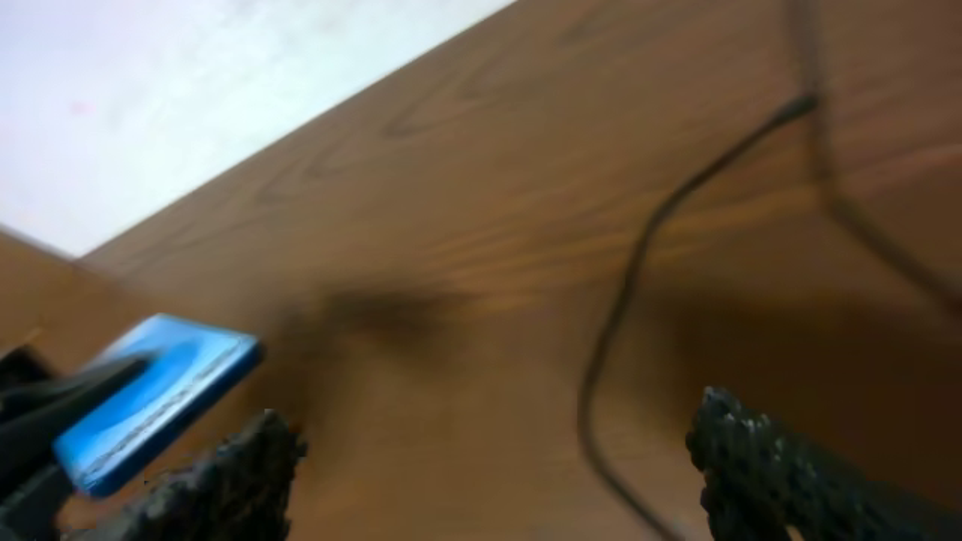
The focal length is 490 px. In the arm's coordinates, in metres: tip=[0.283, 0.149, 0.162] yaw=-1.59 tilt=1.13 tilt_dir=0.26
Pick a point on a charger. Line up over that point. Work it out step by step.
Charger: pixel (627, 286)
Going straight down, the gripper lands: below the picture
Error right in the picture ≈ 0.004 m
Error up in the picture ≈ 0.132 m
Picture right, in the arm's axes = (cos(yaw), sin(yaw)) = (cos(-1.59), sin(-1.59)) = (-0.019, -1.000)
Picture up, in the arm's axes = (-sin(yaw), cos(yaw)) = (1.000, -0.019)
Move = error right * picture right + error up * picture up = 0.004 * (-0.019, -1.000) + 0.132 * (1.000, -0.019) = (0.132, -0.007) m
New position = tip + move = (0.283, 0.149) + (0.132, -0.007) = (0.415, 0.142) m
Length of the move = sqrt(0.132^2 + (-0.007)^2) = 0.132 m
Lined up before moving (within 0.02 m)? 0.132 >= 0.02, so no
